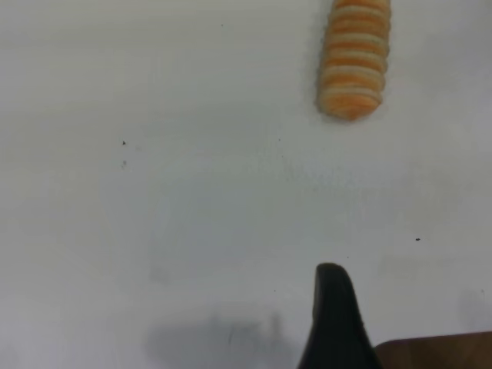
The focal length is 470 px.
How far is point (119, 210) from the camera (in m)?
0.45
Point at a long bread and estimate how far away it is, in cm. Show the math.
Location: (353, 56)
Edges: (322, 54), (386, 62)
Size in the image = sqrt((386 - 322)^2 + (62 - 54)^2) = 64 px
Real size ≈ 6.3 cm
Distance = focal length * real size / size in the image = 470 * 6.3 / 64 = 46.3 cm
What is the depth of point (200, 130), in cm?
47.2
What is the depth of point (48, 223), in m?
0.45
